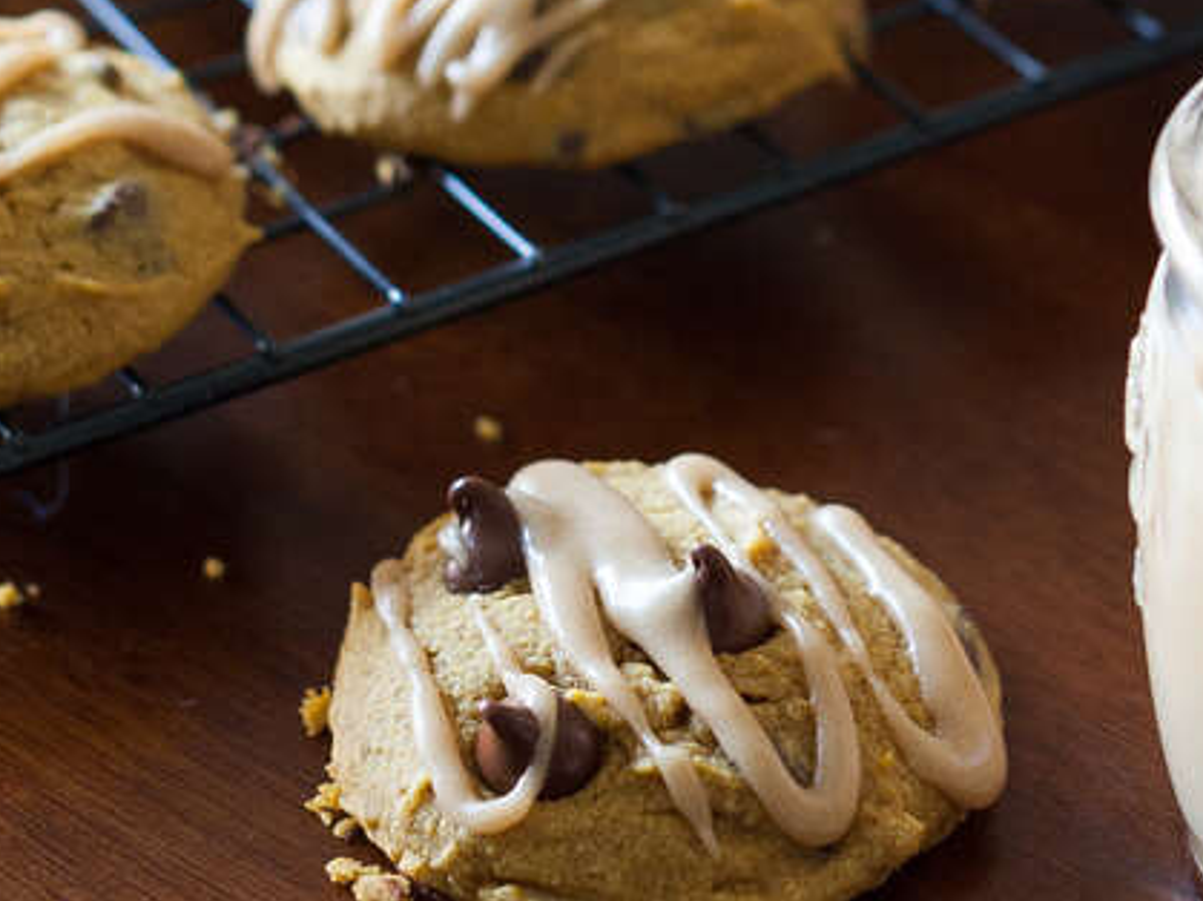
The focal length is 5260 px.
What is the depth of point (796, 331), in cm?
61.7
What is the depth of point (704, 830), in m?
0.528
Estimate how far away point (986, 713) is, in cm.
54.7
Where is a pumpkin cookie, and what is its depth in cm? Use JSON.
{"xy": [658, 710], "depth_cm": 53.2}
